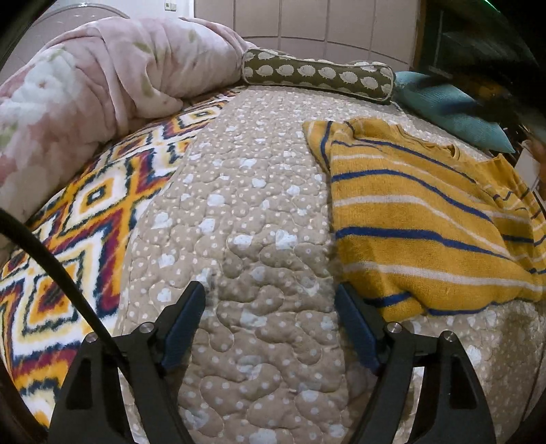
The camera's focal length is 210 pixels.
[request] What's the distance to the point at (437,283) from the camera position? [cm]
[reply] 8.1 centimeters.
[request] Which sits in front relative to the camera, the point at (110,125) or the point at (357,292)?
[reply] The point at (357,292).
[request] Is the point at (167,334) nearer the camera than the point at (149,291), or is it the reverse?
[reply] The point at (167,334).
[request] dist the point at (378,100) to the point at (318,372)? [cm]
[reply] 57.6 centimeters.
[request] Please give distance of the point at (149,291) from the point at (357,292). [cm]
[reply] 11.8 centimeters.
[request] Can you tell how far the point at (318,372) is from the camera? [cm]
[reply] 8.2 centimeters.
